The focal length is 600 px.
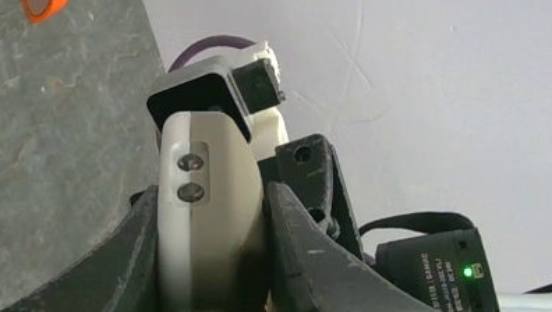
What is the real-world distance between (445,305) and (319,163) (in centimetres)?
10.4

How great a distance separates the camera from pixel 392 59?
775 mm

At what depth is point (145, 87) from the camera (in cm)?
73.3

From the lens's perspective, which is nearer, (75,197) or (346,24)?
(75,197)

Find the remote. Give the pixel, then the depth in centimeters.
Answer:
[211,202], 11.4 centimeters

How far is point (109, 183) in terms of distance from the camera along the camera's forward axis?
0.606 meters

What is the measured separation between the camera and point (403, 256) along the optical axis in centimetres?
30.9

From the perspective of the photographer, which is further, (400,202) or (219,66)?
(400,202)

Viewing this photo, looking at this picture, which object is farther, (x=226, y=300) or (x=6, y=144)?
(x=6, y=144)

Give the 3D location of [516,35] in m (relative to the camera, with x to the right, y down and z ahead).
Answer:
(0.287, -0.146, 0.740)

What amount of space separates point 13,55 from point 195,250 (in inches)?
18.03

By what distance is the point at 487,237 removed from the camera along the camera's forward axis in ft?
2.673

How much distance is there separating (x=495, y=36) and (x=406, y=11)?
0.360ft

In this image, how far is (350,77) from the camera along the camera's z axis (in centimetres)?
79.2

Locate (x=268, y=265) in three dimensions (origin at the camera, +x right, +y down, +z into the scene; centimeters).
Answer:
(-0.2, 2.1, 12.0)

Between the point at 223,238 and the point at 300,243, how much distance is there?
0.049ft

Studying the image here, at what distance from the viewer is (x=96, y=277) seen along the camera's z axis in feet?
0.287

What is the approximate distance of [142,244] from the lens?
0.103 metres
